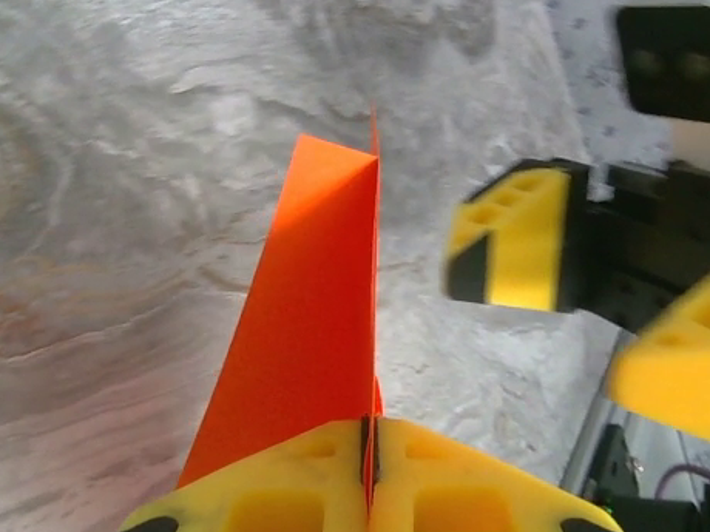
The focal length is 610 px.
Distance between the spot at pixel <519, 276> and the spot at pixel <295, 13> please
A: 6.9 centimeters
B: 14.7 centimeters
C: 3.2 centimeters
D: 31.4 centimeters
-> B
camera distance: the spot at pixel <104, 474> less than the spot at pixel <460, 290>?
A: Yes
B: No
-> A
Is the gap between the camera and the spot at pixel <295, 13> smaller than 10 centimeters?
A: Yes
B: No
-> B
How much distance separates the camera from the spot at pixel <656, 370>?
A: 23.0 centimeters
B: 9.6 centimeters
C: 35.7 centimeters
D: 14.9 centimeters
-> D
What's the distance from my viewpoint to the spot at pixel <519, 276>?
A: 5.0 centimeters
B: 22.8 centimeters
C: 48.8 centimeters
D: 10.7 centimeters
-> B
depth from camera for the spot at pixel <561, 191>
A: 22.5 centimeters
B: 14.3 centimeters
-> A
camera to the spot at pixel <468, 398> distance pls
A: 6.4 centimeters
B: 32.9 centimeters
C: 11.1 centimeters
D: 19.1 centimeters
-> B
